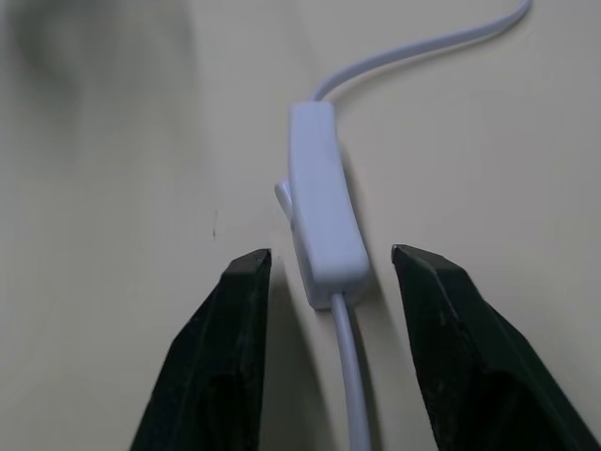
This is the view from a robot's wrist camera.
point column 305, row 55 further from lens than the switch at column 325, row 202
Yes.

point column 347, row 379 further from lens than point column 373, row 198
No.

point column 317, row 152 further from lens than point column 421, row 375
Yes.

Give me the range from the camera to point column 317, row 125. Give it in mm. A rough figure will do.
112

